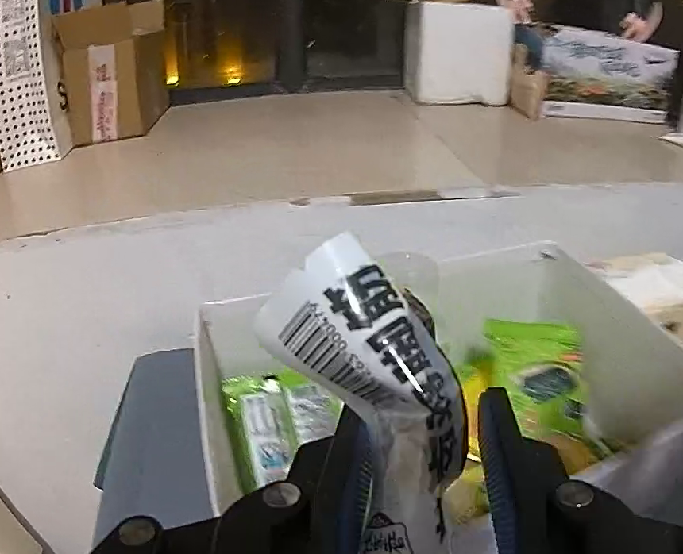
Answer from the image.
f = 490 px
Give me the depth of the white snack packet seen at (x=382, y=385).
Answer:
The white snack packet seen at (x=382, y=385) is at a depth of 89 millimeters.
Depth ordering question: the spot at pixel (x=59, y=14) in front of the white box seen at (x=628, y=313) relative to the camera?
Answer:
Nope.
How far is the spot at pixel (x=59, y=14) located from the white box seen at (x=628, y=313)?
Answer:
The white box seen at (x=628, y=313) lies at a distance from the spot at pixel (x=59, y=14) of about 846 millimeters.
